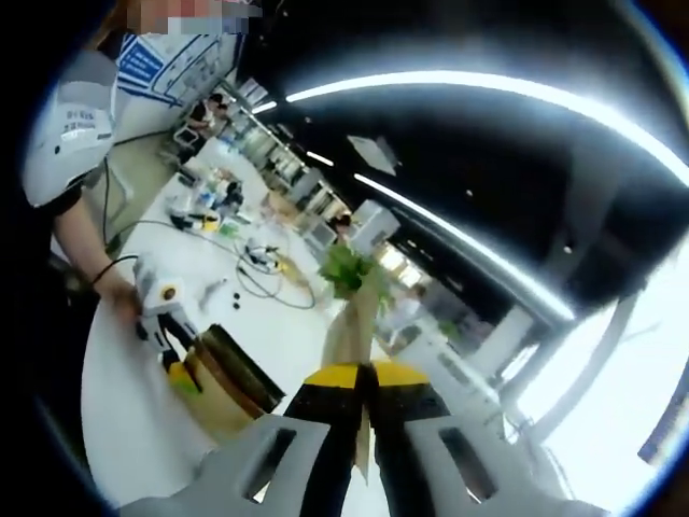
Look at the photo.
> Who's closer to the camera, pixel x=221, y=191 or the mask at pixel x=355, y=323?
The mask at pixel x=355, y=323, I think.
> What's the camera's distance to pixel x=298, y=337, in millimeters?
About 680 mm from the camera.
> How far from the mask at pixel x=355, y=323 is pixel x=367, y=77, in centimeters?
The distance is about 284.2 cm.
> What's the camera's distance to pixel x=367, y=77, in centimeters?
Maybe 201.4 cm.
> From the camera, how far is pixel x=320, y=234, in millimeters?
3671 mm.
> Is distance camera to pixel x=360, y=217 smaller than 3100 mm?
no
